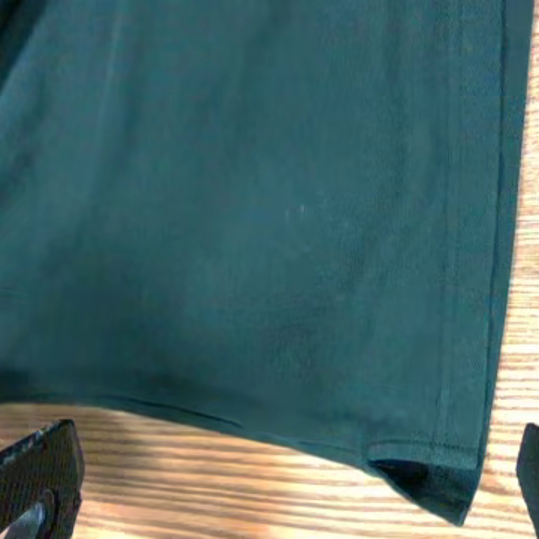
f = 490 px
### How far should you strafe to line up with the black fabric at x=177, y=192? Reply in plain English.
Measured sideways from the fingers, the position of the black fabric at x=177, y=192 is 69 mm left.

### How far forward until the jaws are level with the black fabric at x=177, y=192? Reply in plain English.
Depth-wise, along the approach, the black fabric at x=177, y=192 lies in front of the fingers by 166 mm.

